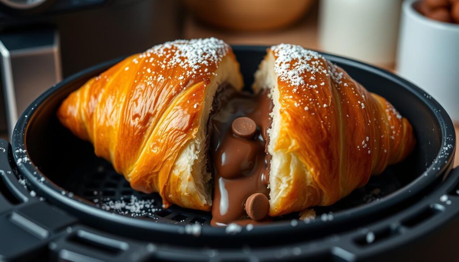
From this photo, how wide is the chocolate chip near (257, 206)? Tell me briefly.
Something like 0.4 inches.
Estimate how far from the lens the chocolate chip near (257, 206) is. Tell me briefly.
About 12.6 inches.
